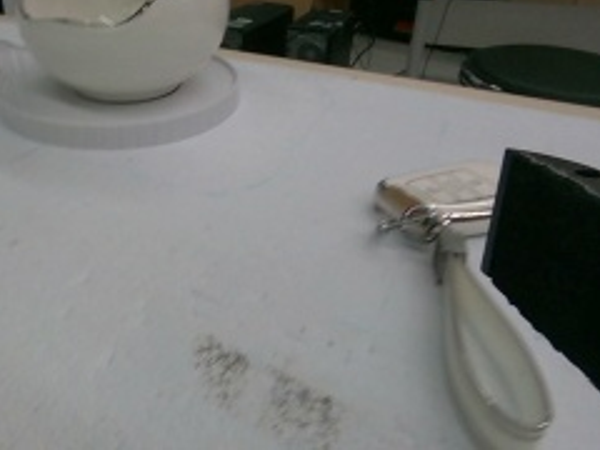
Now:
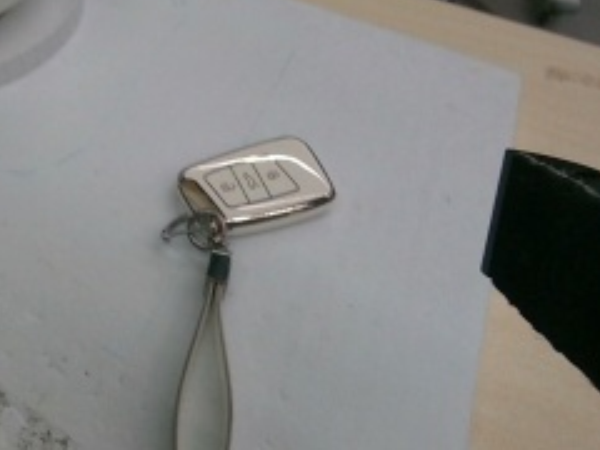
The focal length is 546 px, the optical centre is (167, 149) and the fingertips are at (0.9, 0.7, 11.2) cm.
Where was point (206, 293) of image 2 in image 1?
[442, 273]
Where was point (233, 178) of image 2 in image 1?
[437, 184]
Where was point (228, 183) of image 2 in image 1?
[433, 188]
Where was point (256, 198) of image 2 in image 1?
[465, 198]
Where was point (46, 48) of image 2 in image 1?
[219, 112]
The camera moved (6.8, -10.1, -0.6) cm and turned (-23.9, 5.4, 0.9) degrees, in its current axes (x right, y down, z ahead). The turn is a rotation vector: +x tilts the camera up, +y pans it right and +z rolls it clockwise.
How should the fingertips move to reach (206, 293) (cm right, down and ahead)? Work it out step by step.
Match in image 1: (442, 273)
Lens distortion: small
Corrected for the turn = (442, 273) rotated by (23.9, -5.4, -0.9) degrees = (379, 38)
Shift in y = 38 − 293 = -255 px
Pixels from centre = 38 − 149 = -111 px
Depth = (focal length × move down − pixels from centre × move ahead) / shift = (546 × (-10.1) − (-111) × (-0.6)) / (-255) = (-5514.6 − 66.6) / (-255) = -5581.2 / (-255) = 21.9 cm
Right of the camera = (x − centre x) × depth / focal length = (206 − 167) × 21.9 / 546 = 1.6 cm
Down from the camera = (y − centre y) × depth / focal length = (293 − 149) × 21.9 / 546 = 5.8 cm
Offset = (right, down, depth) − fingertips = (1.6, 5.8, 21.9) − (0.9, 0.7, 11.2) = (0.7, 5.1, 10.7) cm
Would closing now pinch that exact spot? no
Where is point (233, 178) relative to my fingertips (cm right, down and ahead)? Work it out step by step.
Match in image 1: (437, 184)
Lens distortion: small
Corrected for the turn = (437, 184) rotated by (23.9, -5.4, -0.9) degrees = (389, -53)
Shift in y = -53 − 178 = -231 px
Pixels from centre = -53 − 149 = -202 px
Depth = (focal length × move down − pixels from centre × move ahead) / shift = (546 × (-10.1) − (-202) × (-0.6)) / (-231) = (-5514.6 − 121.2) / (-231) = -5635.8 / (-231) = 24.4 cm
Right of the camera = (x − centre x) × depth / focal length = (233 − 167) × 24.4 / 546 = 2.9 cm
Down from the camera = (y − centre y) × depth / focal length = (178 − 149) × 24.4 / 546 = 1.3 cm
Offset = (right, down, depth) − fingertips = (2.9, 1.3, 24.4) − (0.9, 0.7, 11.2) = (2.0, 0.6, 13.2) cm
Would closing now pinch that exact spot? no
